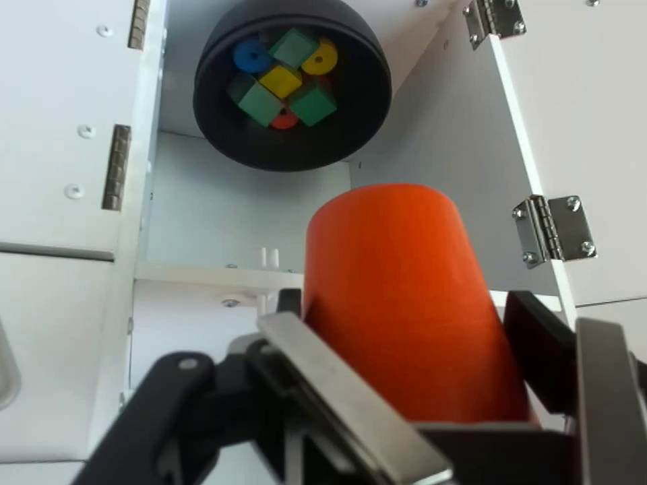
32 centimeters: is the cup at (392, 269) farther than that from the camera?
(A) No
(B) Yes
A
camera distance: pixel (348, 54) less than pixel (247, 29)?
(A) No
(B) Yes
A
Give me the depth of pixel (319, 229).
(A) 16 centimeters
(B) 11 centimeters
A
